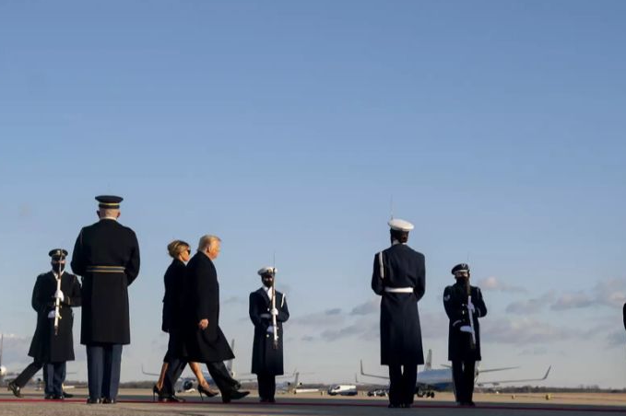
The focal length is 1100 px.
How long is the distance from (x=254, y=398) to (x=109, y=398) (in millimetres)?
7368

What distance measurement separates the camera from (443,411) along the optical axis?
414 inches

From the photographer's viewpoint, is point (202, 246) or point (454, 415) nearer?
point (454, 415)

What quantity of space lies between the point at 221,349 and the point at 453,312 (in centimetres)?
372

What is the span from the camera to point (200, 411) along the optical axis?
843 centimetres

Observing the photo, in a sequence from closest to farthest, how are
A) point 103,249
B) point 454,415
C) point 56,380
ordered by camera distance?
point 454,415 < point 103,249 < point 56,380

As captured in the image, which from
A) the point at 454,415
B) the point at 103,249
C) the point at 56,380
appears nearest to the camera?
the point at 454,415

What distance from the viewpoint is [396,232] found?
12.5 metres

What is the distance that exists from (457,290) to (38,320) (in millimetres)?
6370

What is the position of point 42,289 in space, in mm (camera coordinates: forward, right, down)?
(16558, -4053, 1225)

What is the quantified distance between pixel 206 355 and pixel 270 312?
2.53 meters

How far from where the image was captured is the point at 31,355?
16.6 metres

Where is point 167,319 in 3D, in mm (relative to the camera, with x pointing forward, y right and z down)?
(14147, -1871, 1440)

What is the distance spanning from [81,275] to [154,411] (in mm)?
4576

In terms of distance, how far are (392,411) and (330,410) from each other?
651 millimetres

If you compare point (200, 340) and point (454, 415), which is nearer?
point (454, 415)

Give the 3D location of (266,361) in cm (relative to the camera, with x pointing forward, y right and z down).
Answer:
(1541, -65, 215)

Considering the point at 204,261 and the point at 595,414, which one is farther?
the point at 204,261

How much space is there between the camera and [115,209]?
12309 millimetres

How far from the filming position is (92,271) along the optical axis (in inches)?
474

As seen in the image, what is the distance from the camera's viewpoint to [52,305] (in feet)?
53.8

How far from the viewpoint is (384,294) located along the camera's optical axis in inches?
489

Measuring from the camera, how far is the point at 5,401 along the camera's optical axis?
11.8m
